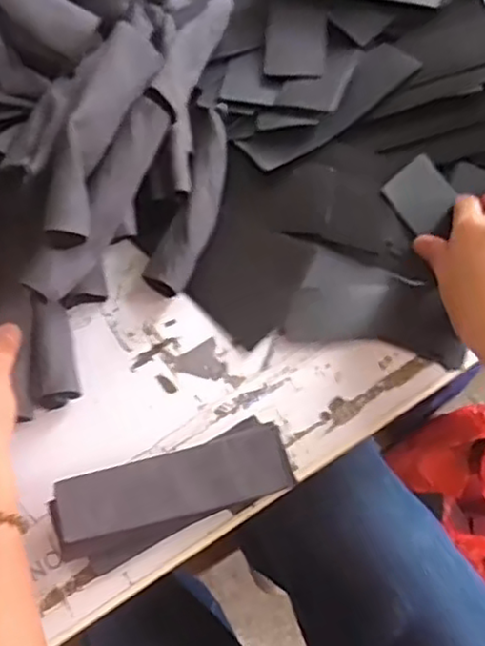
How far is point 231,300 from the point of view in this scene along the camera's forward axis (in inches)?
20.51

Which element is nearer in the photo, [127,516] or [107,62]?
[127,516]

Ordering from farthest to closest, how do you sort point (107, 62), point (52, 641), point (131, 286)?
point (131, 286), point (107, 62), point (52, 641)

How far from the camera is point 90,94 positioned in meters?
0.445

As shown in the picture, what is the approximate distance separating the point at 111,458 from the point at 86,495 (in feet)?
0.154

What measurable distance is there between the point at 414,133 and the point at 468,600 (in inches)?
14.11

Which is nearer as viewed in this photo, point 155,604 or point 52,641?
point 52,641

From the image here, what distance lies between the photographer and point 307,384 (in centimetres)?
50.0

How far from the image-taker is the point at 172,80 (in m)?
0.484

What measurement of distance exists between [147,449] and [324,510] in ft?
0.462

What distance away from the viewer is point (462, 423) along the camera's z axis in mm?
1007

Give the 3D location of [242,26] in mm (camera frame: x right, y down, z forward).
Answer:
(-1, -233, 602)

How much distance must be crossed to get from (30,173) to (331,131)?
238 mm

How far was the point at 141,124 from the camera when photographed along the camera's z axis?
0.471m

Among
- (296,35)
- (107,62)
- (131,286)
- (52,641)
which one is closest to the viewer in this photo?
(52,641)

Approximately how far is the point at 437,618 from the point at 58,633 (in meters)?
0.273

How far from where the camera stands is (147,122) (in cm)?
47.2

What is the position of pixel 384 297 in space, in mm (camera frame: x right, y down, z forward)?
(108, -16, 529)

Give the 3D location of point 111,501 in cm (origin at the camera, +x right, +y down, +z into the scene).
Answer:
(-8.6, 11.7, 42.3)

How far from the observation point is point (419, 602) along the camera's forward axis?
46.9 centimetres

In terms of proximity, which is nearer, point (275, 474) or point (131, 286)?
point (275, 474)

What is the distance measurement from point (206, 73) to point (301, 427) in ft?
0.981

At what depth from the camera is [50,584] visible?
0.426 metres
